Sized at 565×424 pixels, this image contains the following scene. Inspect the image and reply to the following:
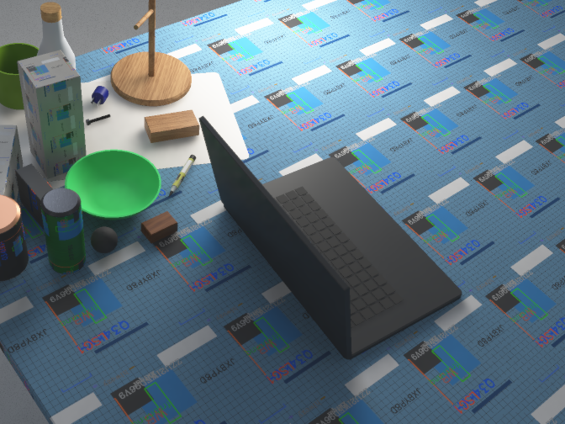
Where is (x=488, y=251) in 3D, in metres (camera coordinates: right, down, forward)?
(0.336, 0.065, 1.254)

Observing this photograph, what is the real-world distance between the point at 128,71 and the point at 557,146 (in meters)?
0.817

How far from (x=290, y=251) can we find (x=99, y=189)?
37.6 centimetres

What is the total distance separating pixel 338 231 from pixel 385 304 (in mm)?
148

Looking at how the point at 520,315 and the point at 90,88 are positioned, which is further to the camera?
the point at 90,88

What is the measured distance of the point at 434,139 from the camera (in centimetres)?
142.4

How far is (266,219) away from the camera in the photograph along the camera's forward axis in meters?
1.040

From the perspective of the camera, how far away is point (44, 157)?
119.3 cm

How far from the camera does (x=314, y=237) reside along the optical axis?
1.206m

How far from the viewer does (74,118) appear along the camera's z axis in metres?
1.173

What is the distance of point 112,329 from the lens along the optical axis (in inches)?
41.75

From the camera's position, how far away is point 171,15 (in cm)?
276.3

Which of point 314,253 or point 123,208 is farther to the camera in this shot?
point 123,208

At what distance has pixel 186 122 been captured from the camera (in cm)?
132.8

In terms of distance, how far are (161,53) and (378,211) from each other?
21.01 inches

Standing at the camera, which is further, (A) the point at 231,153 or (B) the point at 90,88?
(B) the point at 90,88

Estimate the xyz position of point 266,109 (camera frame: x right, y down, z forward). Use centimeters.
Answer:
(-3.0, -18.9, 141.7)
